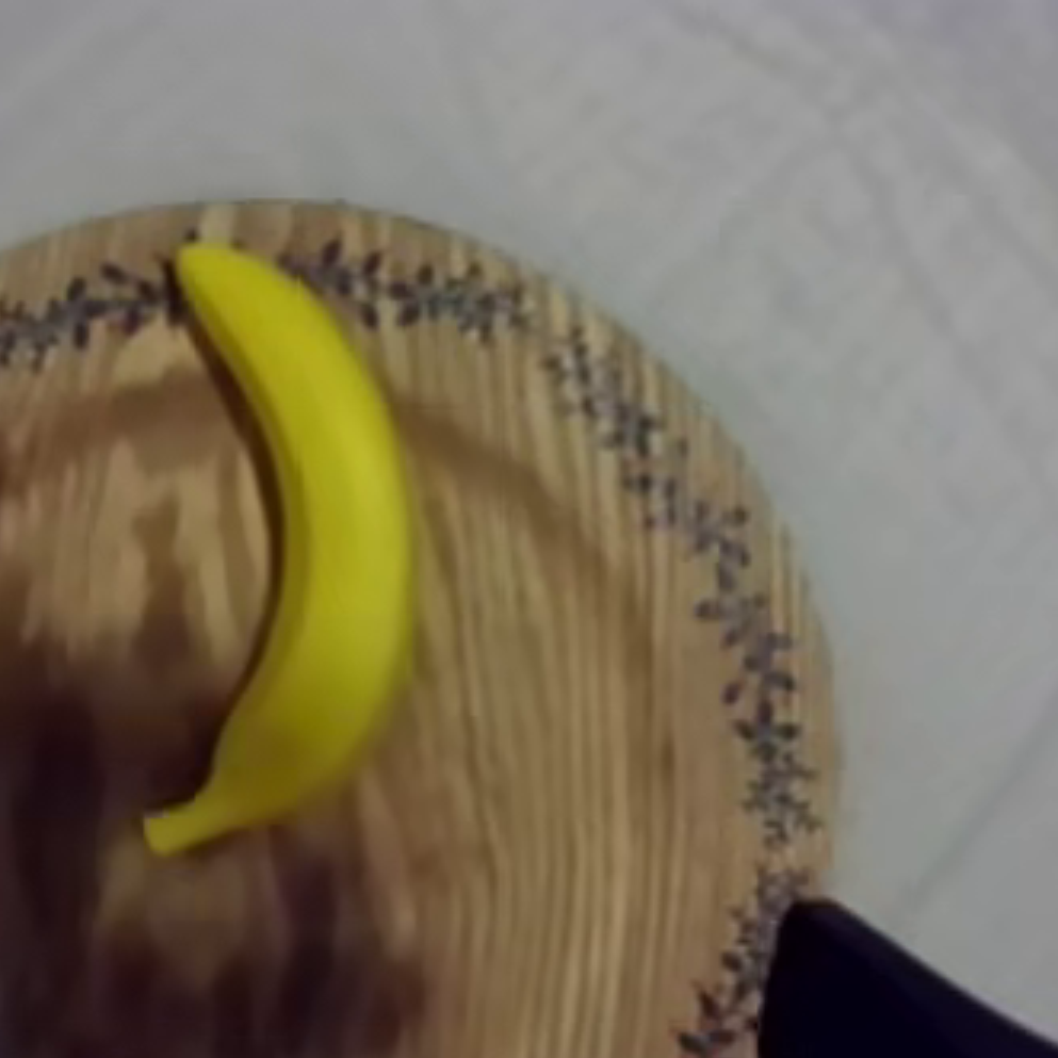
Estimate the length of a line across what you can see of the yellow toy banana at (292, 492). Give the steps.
Physical span ≈ 13.9 cm
Edge pixels: (274, 819), (304, 290)
Span in the image = √((304 - 274)² + (819 - 290)²) = 530 px
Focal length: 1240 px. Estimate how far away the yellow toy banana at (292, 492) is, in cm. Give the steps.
Distance = focal length · physical span / span in the image = 1240 · 13.9 / 530 = 32.5 cm
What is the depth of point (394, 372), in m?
0.333
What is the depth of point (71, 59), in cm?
34.1
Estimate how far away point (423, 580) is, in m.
0.329
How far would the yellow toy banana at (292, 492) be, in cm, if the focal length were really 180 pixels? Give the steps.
Distance = focal length · physical span / span in the image = 180 · 13.9 / 530 = 4.7 cm
